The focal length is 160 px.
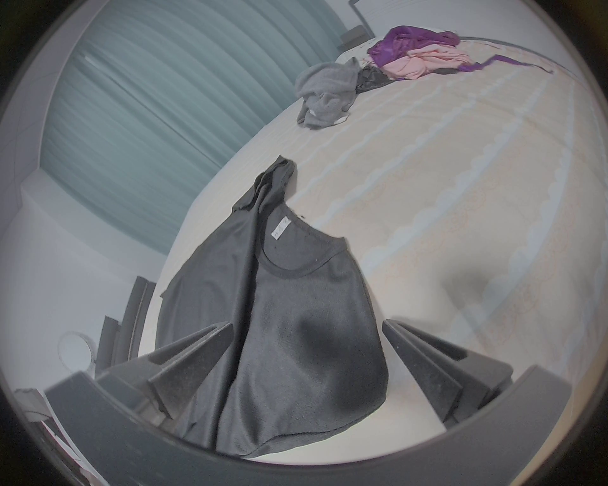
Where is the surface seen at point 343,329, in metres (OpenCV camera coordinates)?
(0.029, 0.062, 0.108)

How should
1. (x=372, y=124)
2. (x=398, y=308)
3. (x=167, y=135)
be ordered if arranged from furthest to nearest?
(x=167, y=135) > (x=372, y=124) > (x=398, y=308)

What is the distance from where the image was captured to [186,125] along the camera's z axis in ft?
3.36

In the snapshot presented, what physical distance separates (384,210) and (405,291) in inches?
2.94

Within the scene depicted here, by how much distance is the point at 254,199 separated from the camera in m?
0.30

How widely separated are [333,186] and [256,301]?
0.17 metres

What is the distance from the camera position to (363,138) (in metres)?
0.21

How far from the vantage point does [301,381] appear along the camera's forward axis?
0.10m

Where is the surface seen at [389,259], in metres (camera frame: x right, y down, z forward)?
(0.066, 0.013, 0.116)

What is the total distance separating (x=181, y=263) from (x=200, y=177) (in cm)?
132.5

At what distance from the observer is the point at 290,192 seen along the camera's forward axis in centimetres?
25.2

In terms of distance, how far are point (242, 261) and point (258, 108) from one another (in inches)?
58.17

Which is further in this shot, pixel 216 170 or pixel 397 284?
pixel 216 170

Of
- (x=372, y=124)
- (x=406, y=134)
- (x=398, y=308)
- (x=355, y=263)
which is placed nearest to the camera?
(x=398, y=308)

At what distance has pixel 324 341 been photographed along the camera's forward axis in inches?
4.34

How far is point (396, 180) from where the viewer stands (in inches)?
5.71

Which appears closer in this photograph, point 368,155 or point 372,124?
point 368,155

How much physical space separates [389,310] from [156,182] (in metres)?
2.08

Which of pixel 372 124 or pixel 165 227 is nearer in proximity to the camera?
pixel 372 124

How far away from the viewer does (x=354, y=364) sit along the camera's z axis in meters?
0.09

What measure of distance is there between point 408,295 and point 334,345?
2.45 inches

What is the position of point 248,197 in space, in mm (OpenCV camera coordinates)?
(-110, -92, 312)

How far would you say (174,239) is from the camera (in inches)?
73.05
